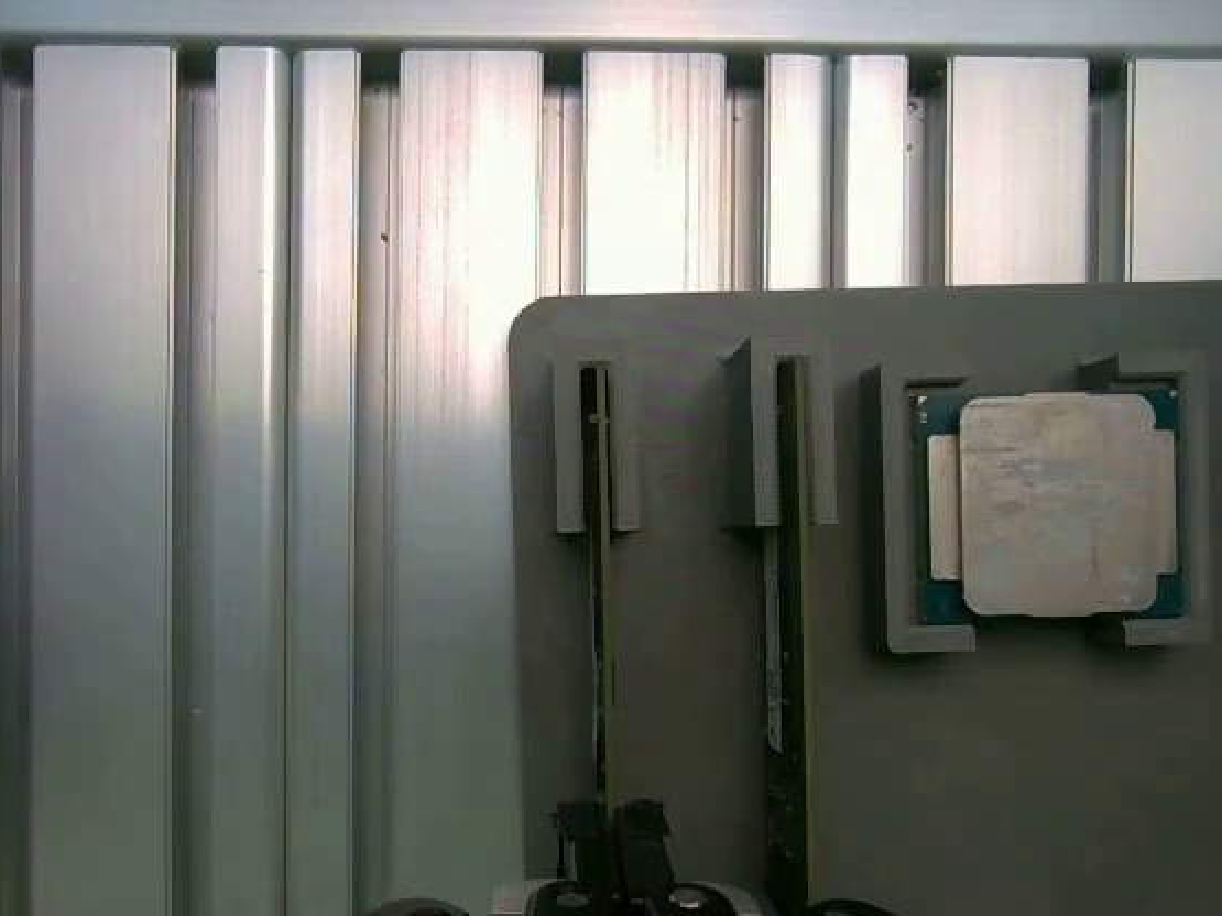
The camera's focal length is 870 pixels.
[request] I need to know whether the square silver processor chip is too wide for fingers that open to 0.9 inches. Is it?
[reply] yep
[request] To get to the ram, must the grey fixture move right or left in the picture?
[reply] left
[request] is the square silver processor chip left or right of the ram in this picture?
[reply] right
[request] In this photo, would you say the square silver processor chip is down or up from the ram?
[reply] up
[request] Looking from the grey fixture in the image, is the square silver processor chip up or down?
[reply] up
